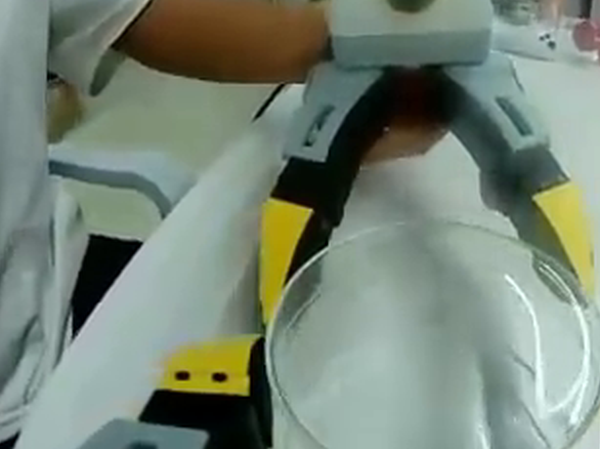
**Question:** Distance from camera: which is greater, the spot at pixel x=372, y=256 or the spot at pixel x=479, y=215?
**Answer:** The spot at pixel x=479, y=215 is further.

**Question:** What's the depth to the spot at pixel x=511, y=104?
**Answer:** 6.2 inches from the camera.

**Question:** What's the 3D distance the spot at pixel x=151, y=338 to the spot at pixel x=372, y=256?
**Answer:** It comes to 4.5 inches.

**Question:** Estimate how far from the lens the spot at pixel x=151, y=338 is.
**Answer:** Around 7.3 inches.

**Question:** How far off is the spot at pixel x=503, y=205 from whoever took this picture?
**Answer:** I'd say 6.2 inches.

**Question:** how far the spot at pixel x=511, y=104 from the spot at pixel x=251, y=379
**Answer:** Around 6.0 inches, point to point.

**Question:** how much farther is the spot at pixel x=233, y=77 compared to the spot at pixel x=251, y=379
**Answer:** Roughly 9.4 inches.

